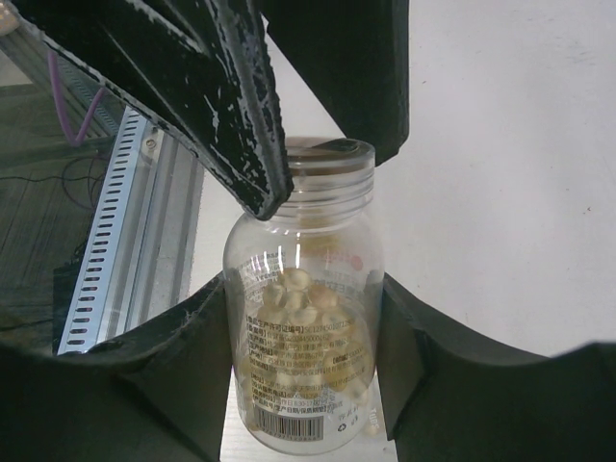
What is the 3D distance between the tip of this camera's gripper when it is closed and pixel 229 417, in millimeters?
235

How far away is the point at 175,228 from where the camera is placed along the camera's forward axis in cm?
41.7

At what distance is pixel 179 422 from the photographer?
3.04 inches

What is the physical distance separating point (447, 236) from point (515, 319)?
0.098 metres

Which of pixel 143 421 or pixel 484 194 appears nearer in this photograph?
pixel 143 421

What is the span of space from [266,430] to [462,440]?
0.231ft

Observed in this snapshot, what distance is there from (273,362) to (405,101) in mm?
86

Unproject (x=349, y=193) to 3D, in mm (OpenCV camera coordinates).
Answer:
(10, -10, 95)

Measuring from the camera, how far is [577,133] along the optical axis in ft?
1.365

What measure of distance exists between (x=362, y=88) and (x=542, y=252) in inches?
12.92

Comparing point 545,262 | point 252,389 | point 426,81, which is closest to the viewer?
point 252,389

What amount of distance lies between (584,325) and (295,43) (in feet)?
1.155

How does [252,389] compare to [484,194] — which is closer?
[252,389]

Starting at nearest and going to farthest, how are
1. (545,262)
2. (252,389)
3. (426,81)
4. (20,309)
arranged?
(252,389)
(545,262)
(426,81)
(20,309)

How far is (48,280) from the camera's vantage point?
2.934 ft

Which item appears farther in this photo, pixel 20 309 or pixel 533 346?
pixel 20 309

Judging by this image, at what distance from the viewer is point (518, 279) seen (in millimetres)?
352

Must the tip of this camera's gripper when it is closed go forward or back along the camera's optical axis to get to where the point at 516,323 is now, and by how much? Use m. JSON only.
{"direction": "forward", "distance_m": 0.185}

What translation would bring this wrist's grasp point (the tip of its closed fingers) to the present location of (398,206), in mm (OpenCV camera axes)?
(96, -47, 249)

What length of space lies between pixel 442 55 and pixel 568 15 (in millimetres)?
181

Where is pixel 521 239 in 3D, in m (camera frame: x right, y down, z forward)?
(0.210, 0.005, 0.369)

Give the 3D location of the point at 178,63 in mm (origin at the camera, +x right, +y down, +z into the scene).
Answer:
(-28, -36, 79)

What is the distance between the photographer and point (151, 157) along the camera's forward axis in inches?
18.33

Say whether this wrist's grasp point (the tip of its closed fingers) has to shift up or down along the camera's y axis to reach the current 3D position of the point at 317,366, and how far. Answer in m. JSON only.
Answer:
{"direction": "down", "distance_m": 0.020}

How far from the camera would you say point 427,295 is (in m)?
0.354

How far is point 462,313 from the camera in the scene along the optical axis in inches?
13.53

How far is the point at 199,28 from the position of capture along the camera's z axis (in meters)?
0.071
